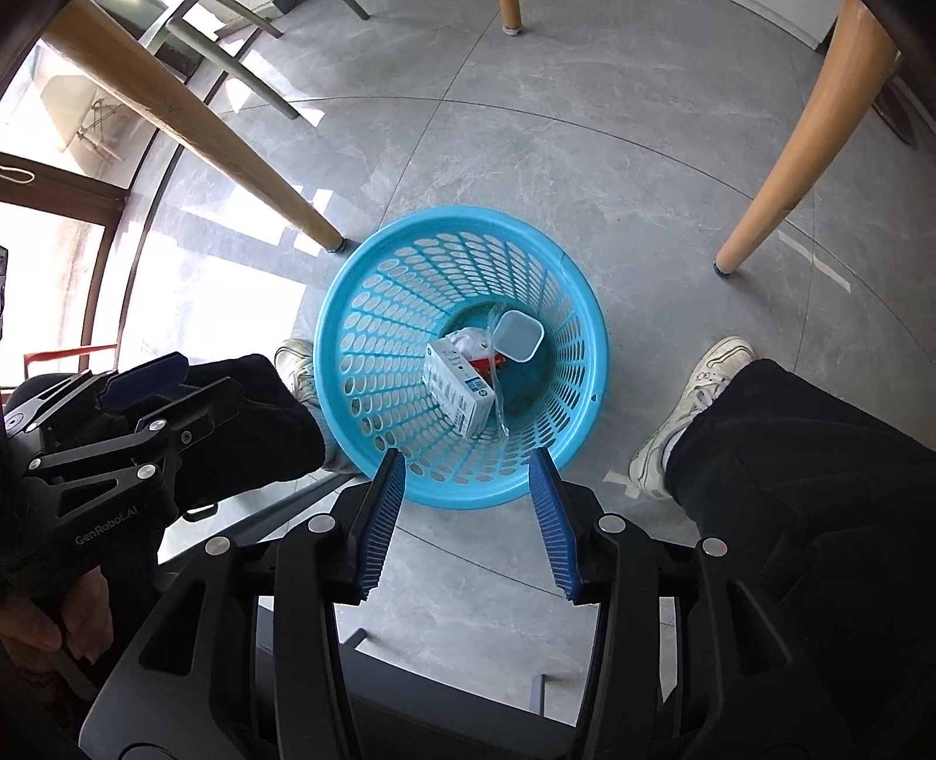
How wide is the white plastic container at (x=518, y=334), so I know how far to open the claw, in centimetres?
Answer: Approximately 6.3 centimetres.
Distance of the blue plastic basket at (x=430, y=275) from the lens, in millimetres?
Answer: Approximately 417 millimetres.
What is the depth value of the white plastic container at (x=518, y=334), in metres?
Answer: Approximately 0.483 metres.
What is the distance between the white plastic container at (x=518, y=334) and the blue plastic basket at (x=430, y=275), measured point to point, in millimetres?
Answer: Approximately 145 millimetres.
